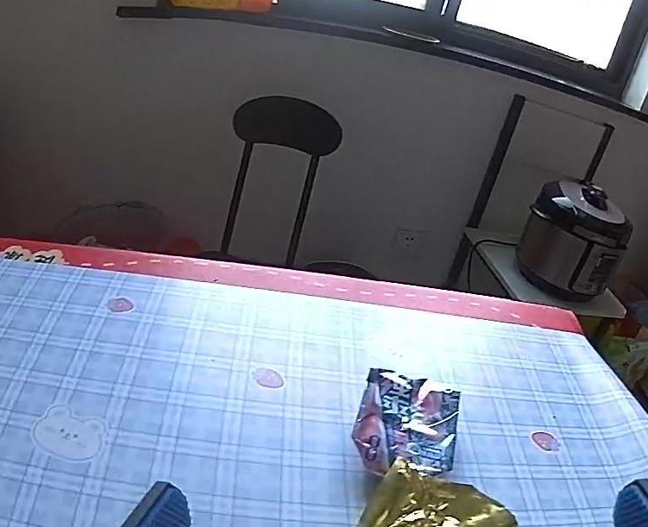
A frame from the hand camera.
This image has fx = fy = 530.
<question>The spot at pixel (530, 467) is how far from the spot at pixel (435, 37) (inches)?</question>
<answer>The distance is about 49.3in.</answer>
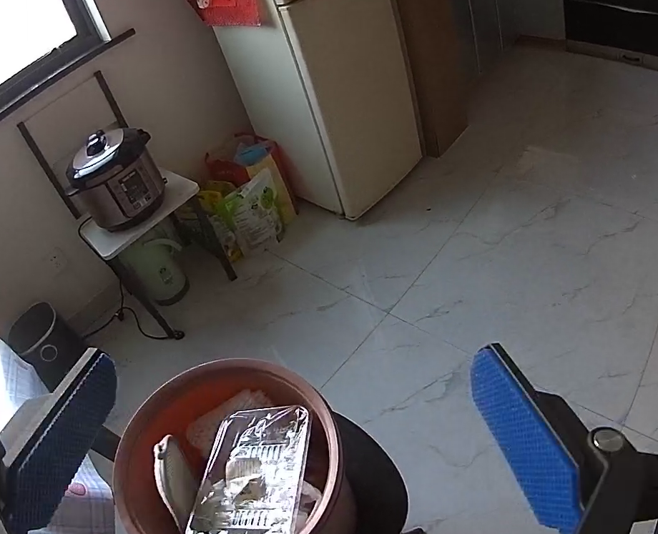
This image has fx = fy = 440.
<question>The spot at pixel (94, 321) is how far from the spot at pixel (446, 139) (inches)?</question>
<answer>The distance is about 67.6in.</answer>
